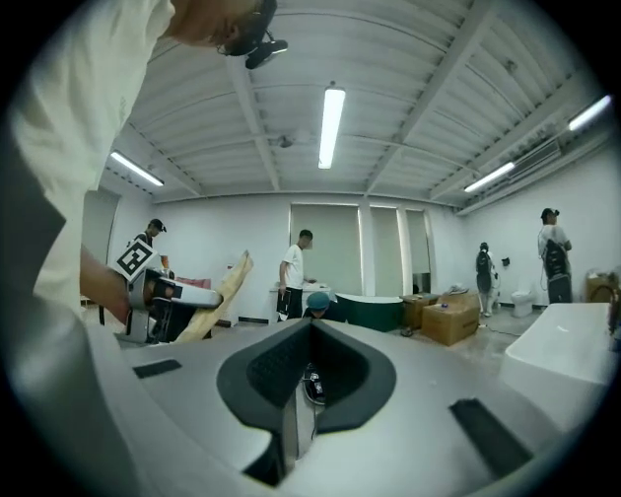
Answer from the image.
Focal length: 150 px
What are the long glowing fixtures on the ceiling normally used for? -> Lighting the room
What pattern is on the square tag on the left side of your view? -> It has a blocky black and white pattern, like a fiducial marker.
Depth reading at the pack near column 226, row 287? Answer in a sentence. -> It's about 0.23 m away.
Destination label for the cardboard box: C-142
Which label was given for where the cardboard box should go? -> The cardboard box should go to C-142.
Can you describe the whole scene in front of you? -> I'm in a bright room with white walls, a beamed ceiling and long strip lights. Several people are standing around the room, and one person is leaning in close on the left. There are cardboard boxes on the floor towards the right, and my black gripper is at the bottom of the view.
